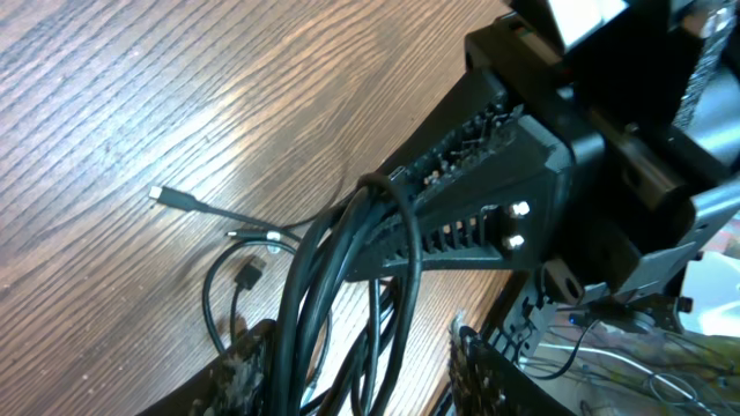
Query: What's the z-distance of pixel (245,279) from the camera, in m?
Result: 0.301
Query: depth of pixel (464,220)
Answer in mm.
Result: 128
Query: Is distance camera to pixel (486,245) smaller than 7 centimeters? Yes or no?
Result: no
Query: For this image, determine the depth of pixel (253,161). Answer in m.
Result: 0.309
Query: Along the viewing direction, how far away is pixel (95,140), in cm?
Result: 25.4
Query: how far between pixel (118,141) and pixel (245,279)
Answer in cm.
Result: 13.5
